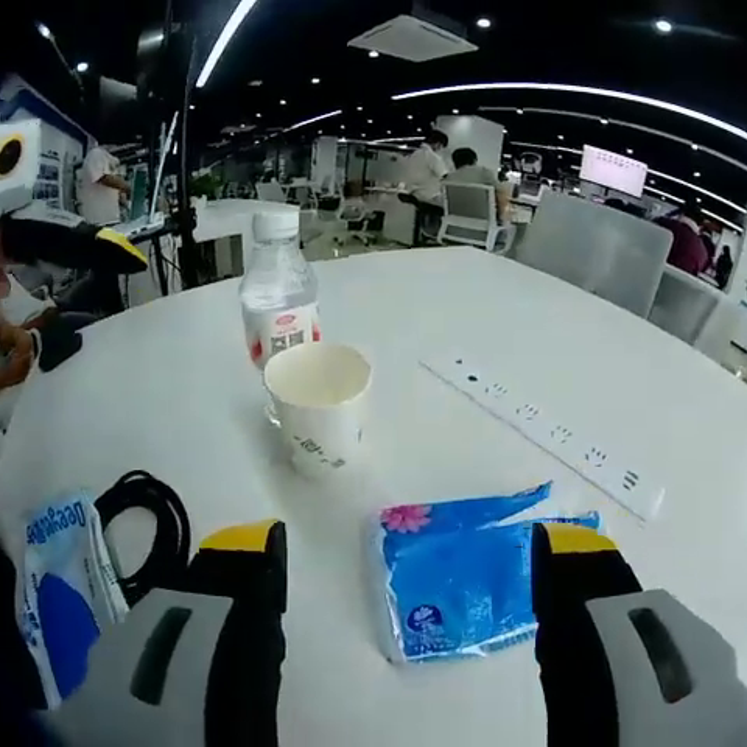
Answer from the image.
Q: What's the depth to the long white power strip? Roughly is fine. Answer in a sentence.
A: In this image, the depth of the long white power strip is roughly 27 cm.
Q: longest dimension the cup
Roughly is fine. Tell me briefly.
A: The maximum extent of the cup is roughly 9 cm.
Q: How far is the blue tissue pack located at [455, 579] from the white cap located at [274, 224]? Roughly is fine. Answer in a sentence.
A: The distance from the blue tissue pack located at [455, 579] to the white cap located at [274, 224] is 25 cm.
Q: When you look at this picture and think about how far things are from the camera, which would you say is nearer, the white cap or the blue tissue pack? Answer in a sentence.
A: Between the white cap and the blue tissue pack, the lens is nearest to the blue tissue pack.
